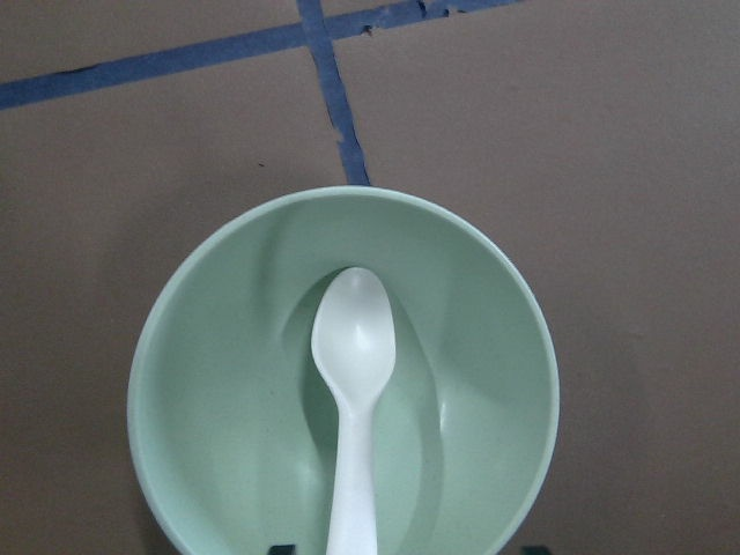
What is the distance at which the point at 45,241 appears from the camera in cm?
20.4

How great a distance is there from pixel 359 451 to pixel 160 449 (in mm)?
63

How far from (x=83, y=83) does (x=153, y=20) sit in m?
0.037

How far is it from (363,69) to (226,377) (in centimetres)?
13.7

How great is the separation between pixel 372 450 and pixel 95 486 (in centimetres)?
11.0

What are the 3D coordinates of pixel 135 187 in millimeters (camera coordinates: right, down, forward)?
(-92, -36, 210)

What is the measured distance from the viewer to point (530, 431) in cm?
18.2

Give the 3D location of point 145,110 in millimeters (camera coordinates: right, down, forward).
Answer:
(-89, -67, 211)

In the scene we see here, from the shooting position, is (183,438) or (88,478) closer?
(183,438)

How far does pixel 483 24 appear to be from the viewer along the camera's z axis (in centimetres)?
23.5

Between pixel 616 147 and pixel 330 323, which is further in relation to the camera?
pixel 616 147

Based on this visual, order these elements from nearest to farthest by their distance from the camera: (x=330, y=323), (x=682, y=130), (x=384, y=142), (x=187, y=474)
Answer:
(x=187, y=474) → (x=330, y=323) → (x=384, y=142) → (x=682, y=130)

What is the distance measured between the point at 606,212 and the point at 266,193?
150mm

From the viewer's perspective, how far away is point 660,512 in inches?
9.42

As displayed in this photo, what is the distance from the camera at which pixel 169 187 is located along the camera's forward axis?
0.212m

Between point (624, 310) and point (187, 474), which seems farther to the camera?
point (624, 310)

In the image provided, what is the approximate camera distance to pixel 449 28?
23.3cm

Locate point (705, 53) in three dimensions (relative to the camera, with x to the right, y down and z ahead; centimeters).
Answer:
(15.9, -10.8, 25.4)

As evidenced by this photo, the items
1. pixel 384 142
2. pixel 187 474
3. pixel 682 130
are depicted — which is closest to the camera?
pixel 187 474

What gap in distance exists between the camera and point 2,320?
0.201m

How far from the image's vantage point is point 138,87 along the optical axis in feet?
0.693

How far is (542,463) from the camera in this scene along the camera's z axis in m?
0.174

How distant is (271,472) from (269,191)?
110 millimetres
